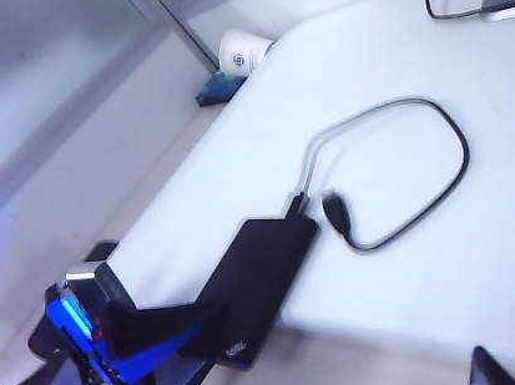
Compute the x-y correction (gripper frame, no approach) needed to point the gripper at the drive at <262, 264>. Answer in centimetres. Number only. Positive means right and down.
(-4.7, 22.2)
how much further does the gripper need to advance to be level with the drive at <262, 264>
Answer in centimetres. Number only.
25.1
